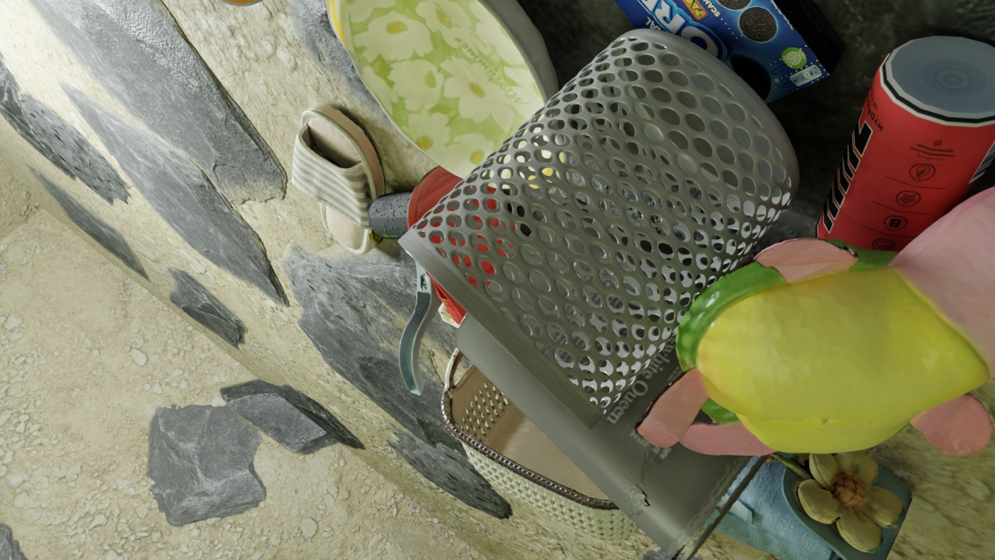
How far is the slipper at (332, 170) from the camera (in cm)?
85.8
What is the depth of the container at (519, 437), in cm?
74.1
